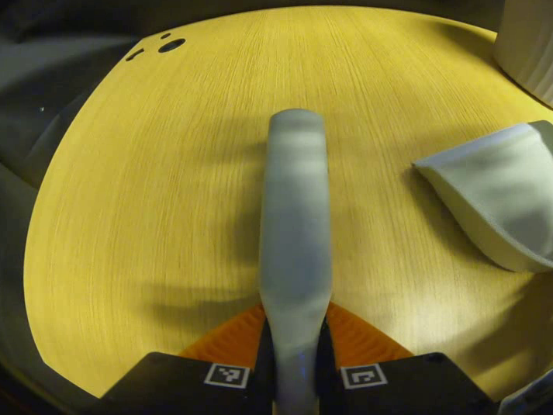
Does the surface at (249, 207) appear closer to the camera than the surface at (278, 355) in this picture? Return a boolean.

false

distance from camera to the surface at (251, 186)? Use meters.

0.19 m

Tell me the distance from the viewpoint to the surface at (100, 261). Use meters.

0.18 m

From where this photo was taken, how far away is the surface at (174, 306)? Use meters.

0.16 m

